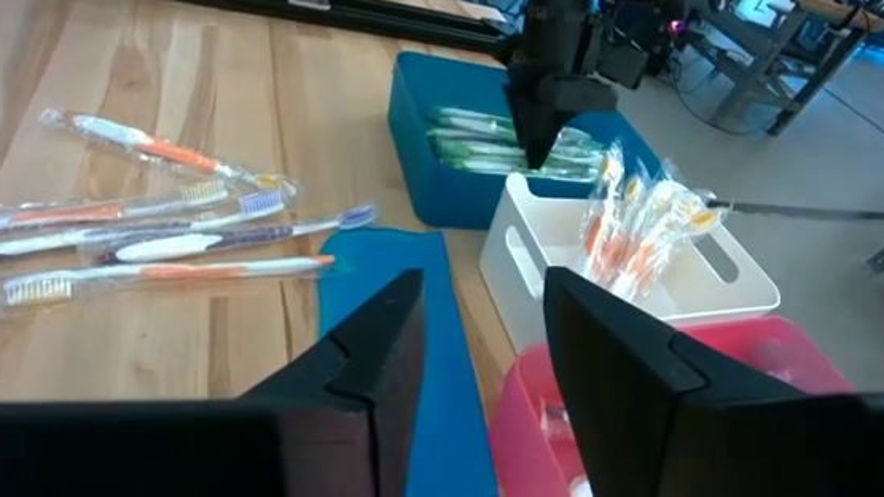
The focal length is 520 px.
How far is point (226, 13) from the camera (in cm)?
59.5
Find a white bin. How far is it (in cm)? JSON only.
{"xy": [532, 242], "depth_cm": 34.3}
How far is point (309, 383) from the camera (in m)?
0.06
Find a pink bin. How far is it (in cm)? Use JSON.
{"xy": [539, 465], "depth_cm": 25.5}
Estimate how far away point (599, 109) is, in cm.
39.8
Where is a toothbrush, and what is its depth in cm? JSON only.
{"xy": [199, 242], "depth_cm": 34.1}
